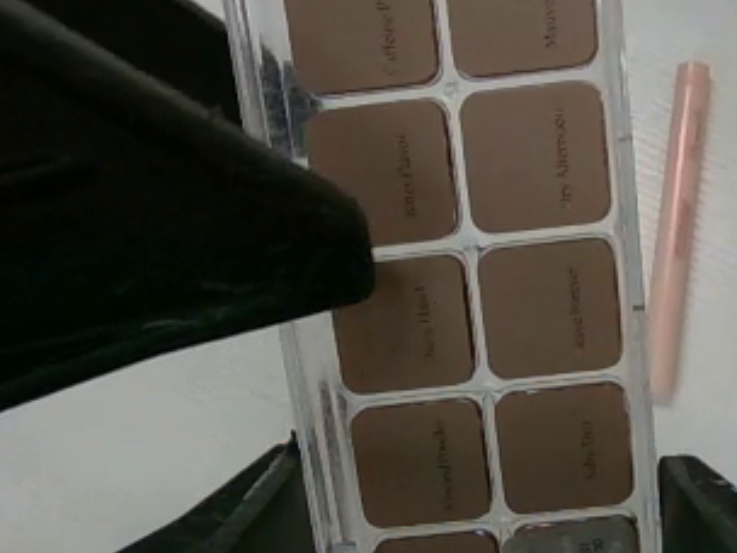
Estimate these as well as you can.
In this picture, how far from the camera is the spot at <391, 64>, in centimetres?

12.6

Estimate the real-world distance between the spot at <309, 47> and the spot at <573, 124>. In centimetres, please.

3.6

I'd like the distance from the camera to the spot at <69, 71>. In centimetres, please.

10.2

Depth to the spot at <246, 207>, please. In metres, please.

0.112

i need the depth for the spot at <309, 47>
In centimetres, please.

12.7

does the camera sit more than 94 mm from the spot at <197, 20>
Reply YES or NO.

YES

